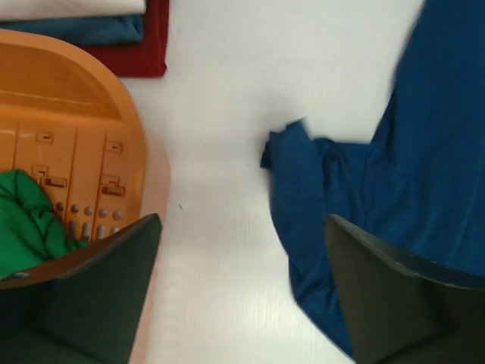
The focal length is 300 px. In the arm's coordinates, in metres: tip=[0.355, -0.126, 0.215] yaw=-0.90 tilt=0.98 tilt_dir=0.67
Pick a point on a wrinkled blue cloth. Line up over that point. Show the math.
Wrinkled blue cloth: pixel (103, 30)
Spot straight below the gripper: (238, 220)
Gap right in the image ≈ -0.139 m
Gap up in the image ≈ 0.200 m
Image right, in the arm's axes = (cos(yaw), sin(yaw)) = (cos(-0.90), sin(-0.90)) = (0.622, -0.783)
Image up, in the arm's axes = (-sin(yaw), cos(yaw)) = (0.783, 0.622)
Move = gap right · image right + gap up · image up = -0.139 · (0.622, -0.783) + 0.200 · (0.783, 0.622) = (0.070, 0.233) m
Goal = tip + move = (0.355, -0.126) + (0.070, 0.233) = (0.425, 0.107) m
Length of the move = √(0.070² + 0.233²) = 0.243 m
Lined up before moving (within 0.02 m)? 0.243 ≥ 0.02, so no
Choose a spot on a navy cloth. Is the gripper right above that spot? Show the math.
Navy cloth: pixel (410, 186)
Spot straight below the gripper: (238, 220)
Gap right in the image ≈ 0.201 m
Gap up in the image ≈ 0.039 m
Image right, in the arm's axes = (cos(yaw), sin(yaw)) = (cos(-0.90), sin(-0.90)) = (0.622, -0.783)
Image up, in the arm's axes = (-sin(yaw), cos(yaw)) = (0.783, 0.622)
Move = gap right · image right + gap up · image up = 0.201 · (0.622, -0.783) + 0.039 · (0.783, 0.622) = (0.156, -0.133) m
Goal = tip + move = (0.355, -0.126) + (0.156, -0.133) = (0.511, -0.259) m
Length of the move = √(0.156² + (-0.133)²) = 0.205 m
Lined up (within 0.02 m)? 0.205 ≥ 0.02, so no
